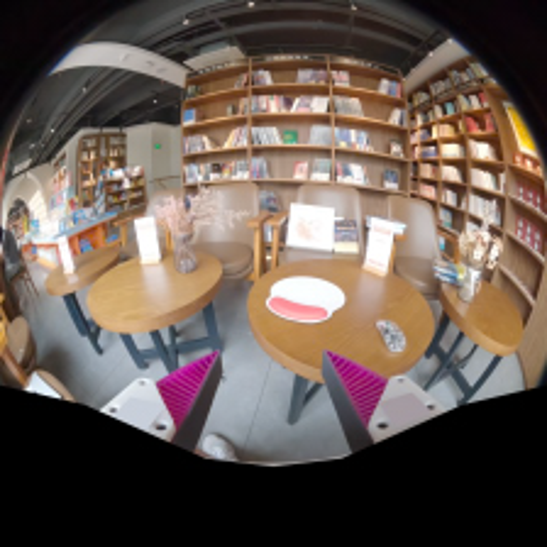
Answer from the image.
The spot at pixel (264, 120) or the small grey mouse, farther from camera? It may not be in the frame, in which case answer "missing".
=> the spot at pixel (264, 120)
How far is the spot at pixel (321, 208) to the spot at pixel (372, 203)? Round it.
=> around 1.4 m
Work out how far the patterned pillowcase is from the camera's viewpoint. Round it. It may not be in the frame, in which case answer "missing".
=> missing
